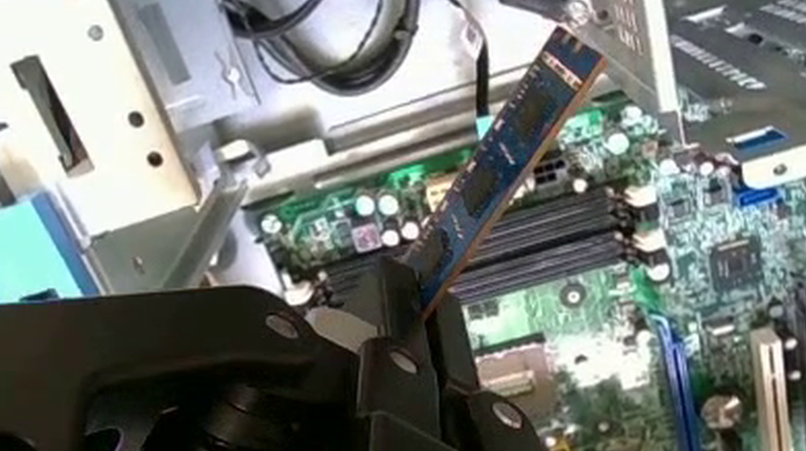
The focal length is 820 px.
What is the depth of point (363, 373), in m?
0.11
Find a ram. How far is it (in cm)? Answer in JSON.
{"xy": [512, 153], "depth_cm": 13.3}
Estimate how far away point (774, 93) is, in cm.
22.0
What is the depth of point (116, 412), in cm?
9.0
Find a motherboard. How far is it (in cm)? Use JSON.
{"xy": [687, 361], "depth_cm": 38.3}
